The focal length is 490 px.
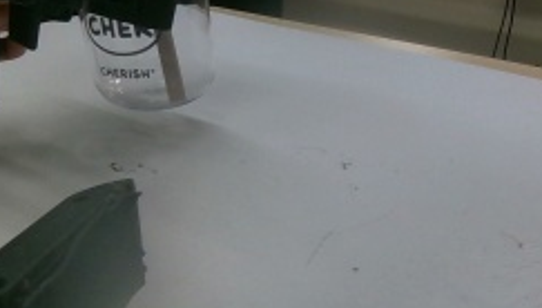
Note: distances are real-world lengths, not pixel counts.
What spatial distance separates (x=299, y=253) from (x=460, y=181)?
4.26 inches

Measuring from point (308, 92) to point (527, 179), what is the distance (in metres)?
0.178

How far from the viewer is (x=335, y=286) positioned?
0.194 m

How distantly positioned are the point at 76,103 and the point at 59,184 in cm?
11.9

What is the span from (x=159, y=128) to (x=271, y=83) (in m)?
0.109

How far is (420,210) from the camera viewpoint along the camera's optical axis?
239mm

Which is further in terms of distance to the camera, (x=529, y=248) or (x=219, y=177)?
(x=219, y=177)

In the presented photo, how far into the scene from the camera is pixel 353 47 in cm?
48.1

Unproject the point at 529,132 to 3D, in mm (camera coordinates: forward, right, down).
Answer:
(313, 175, -14)

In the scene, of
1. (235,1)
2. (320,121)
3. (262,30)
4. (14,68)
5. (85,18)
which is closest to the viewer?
(85,18)

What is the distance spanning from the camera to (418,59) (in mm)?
450

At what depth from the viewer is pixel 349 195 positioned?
25.3cm

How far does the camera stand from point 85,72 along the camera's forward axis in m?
0.434

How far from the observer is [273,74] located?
0.423 meters

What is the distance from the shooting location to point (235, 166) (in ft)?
0.932

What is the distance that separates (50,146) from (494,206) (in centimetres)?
26.3

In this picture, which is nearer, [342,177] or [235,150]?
[342,177]

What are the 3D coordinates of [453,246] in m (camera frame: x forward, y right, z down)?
(0.212, 0.083, 0.042)

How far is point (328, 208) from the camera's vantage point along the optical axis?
24.3 centimetres

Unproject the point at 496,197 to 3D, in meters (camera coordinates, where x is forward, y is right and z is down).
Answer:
(0.246, 0.119, 0.023)

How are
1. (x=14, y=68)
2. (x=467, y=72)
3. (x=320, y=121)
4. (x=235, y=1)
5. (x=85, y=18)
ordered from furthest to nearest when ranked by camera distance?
1. (x=235, y=1)
2. (x=14, y=68)
3. (x=467, y=72)
4. (x=320, y=121)
5. (x=85, y=18)

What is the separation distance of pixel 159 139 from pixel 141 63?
6.0 centimetres

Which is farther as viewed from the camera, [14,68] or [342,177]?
[14,68]
